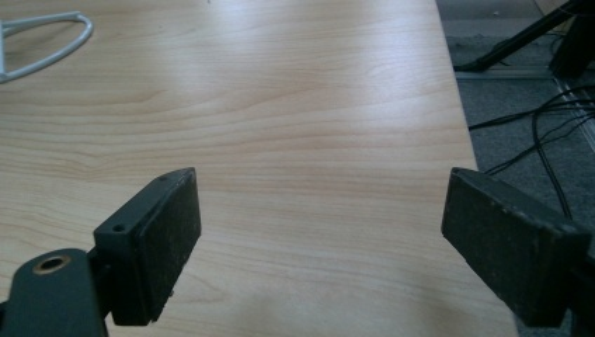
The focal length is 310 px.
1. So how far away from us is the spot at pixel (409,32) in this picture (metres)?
Approx. 0.23 metres
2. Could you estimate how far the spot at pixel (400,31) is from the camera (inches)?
Approx. 9 inches
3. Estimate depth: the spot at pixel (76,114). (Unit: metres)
Approx. 0.22 metres
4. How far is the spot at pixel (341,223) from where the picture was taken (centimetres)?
Approx. 13 centimetres
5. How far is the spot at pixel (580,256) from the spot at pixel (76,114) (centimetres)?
Approx. 27 centimetres
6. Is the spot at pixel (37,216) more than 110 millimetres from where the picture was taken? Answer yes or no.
Yes
